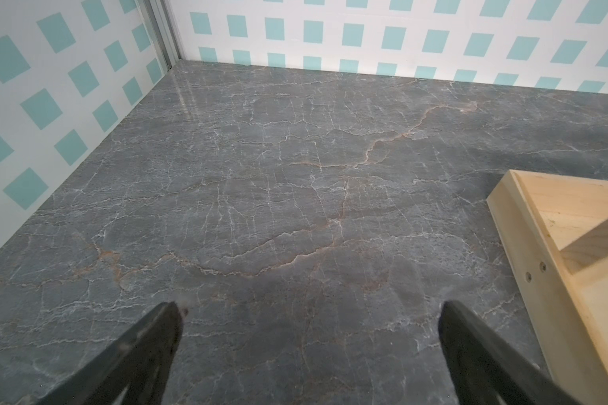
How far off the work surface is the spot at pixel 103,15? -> 7.4 cm
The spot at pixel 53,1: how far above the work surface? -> 10.5 cm
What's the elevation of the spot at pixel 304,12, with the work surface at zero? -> 6.2 cm
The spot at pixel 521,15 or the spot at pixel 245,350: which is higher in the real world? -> the spot at pixel 521,15
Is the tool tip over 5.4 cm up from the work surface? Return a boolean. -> true
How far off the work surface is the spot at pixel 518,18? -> 7.2 cm
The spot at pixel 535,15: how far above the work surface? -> 7.6 cm
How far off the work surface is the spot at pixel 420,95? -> 0.0 cm
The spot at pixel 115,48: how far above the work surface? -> 3.8 cm
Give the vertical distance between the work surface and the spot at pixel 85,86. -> 2.4 cm
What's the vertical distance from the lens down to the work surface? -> 19.2 cm
